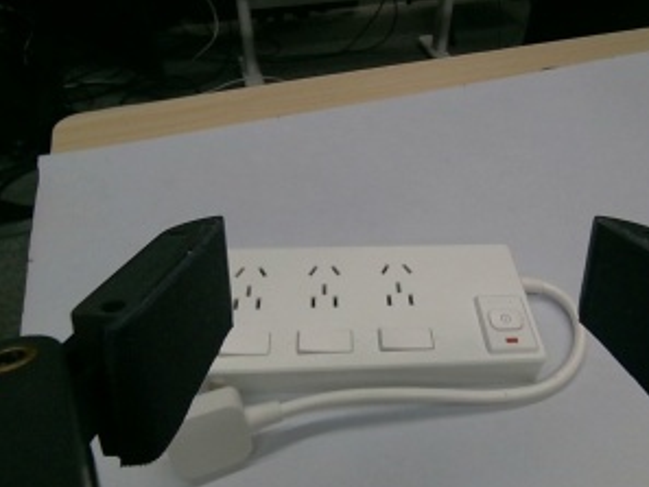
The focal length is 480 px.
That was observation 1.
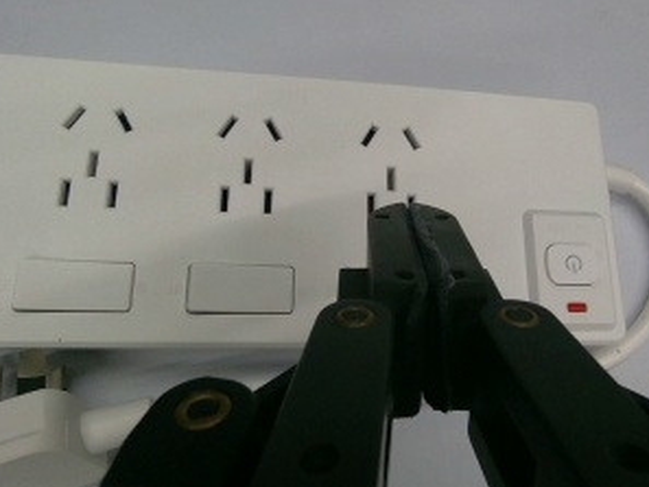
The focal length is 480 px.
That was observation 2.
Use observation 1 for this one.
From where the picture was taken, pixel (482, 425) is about 9.6 inches away.
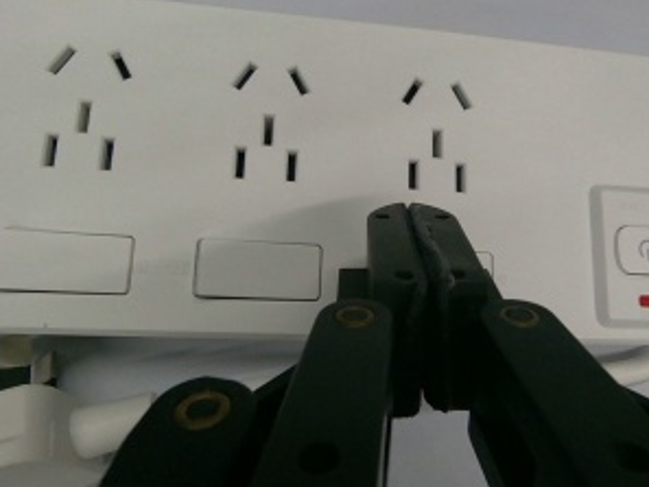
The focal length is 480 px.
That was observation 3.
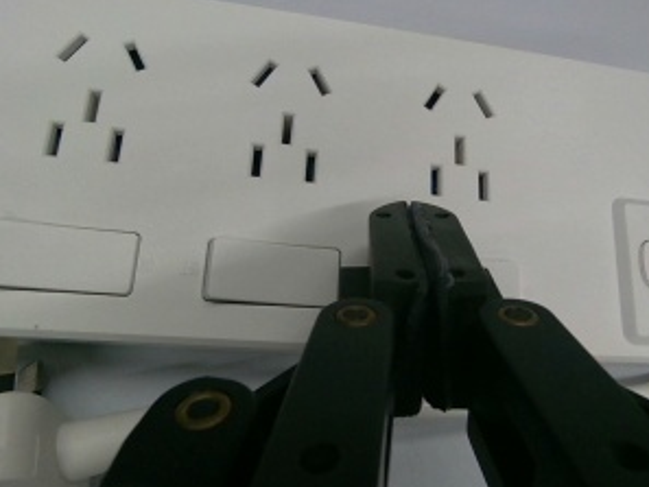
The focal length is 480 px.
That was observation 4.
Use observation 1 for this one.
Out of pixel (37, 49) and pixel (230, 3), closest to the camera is pixel (37, 49).
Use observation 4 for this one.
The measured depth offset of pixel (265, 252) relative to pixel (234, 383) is 1.7 inches.
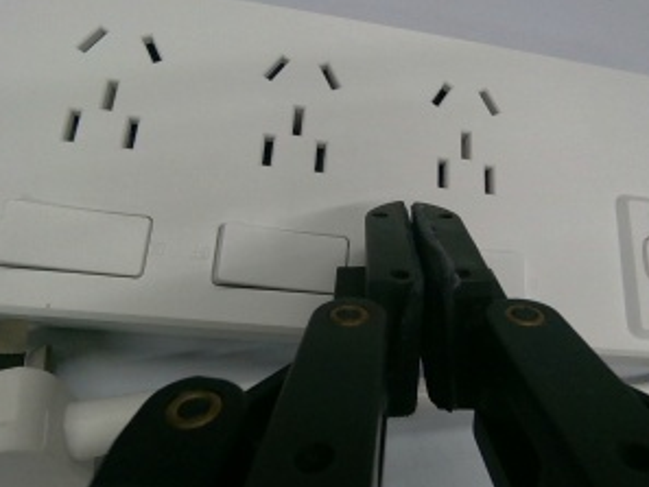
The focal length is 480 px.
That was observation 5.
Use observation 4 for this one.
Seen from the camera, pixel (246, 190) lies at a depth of 4.4 inches.
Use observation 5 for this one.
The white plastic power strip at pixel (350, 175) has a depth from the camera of 4.6 inches.
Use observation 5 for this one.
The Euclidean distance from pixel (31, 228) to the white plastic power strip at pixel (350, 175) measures 2.7 inches.
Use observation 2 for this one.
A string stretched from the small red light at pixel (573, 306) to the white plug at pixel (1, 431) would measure 6.1 inches.
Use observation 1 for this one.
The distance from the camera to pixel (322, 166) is 15.5 inches.
